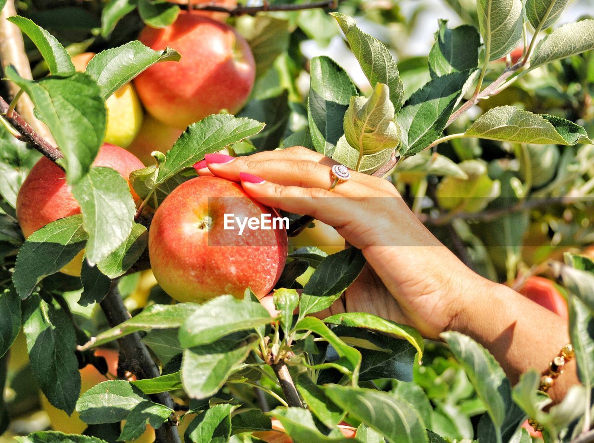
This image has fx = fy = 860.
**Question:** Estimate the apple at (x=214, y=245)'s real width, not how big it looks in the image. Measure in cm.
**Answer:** 7.5 cm

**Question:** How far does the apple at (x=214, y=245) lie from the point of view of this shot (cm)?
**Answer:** 45.5 cm

